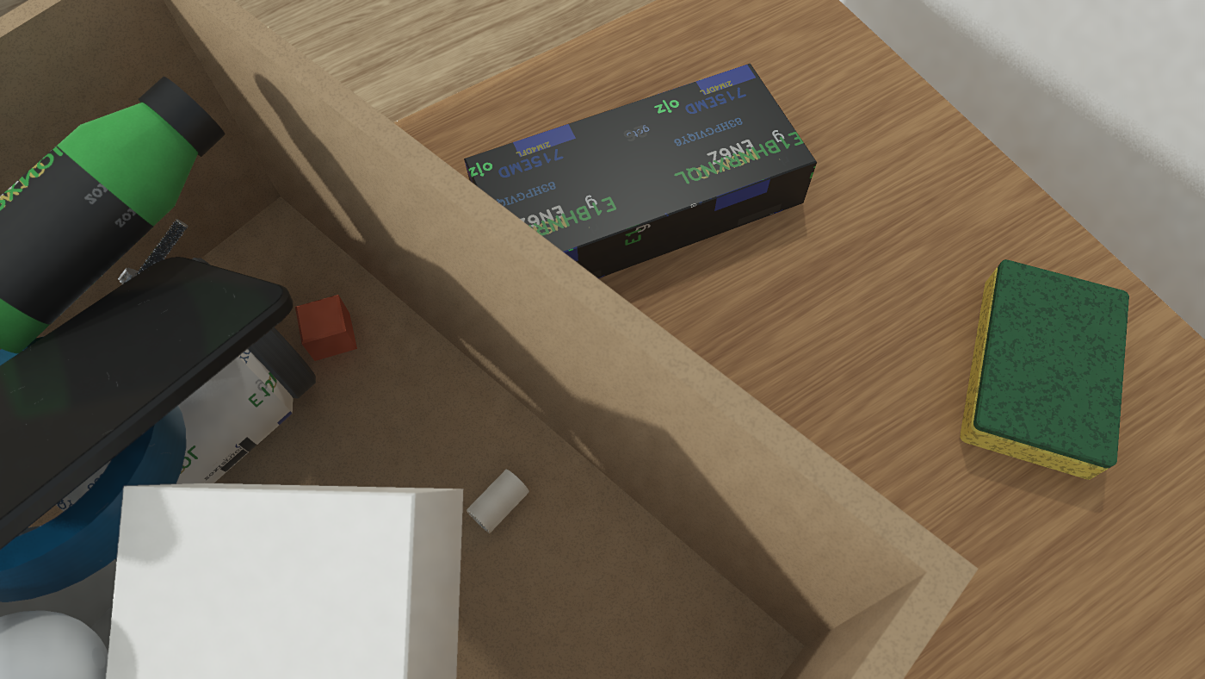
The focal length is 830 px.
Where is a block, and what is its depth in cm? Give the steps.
Location: (325, 327)
Opposite edges: (317, 300), (333, 355)
Apparent size = √((333 - 317)² + (355 - 300)²) = 57 px
Physical size ≈ 3.0 cm
Distance = focal length × physical size / apparent size = 830 × 3.0 / 57 = 43.7 cm
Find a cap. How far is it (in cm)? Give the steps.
Location: (497, 501)
Opposite edges: (477, 522), (518, 479)
Apparent size = √((518 - 477)² + (522 - 479)²) = 59 px
Physical size ≈ 2.8 cm
Distance = focal length × physical size / apparent size = 830 × 2.8 / 59 = 39.4 cm
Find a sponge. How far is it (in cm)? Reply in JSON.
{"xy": [1047, 370], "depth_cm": 41.4}
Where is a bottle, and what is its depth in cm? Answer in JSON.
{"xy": [93, 204], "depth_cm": 30.5}
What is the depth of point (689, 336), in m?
0.45
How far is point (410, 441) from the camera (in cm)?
42.5
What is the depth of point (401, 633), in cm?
24.3
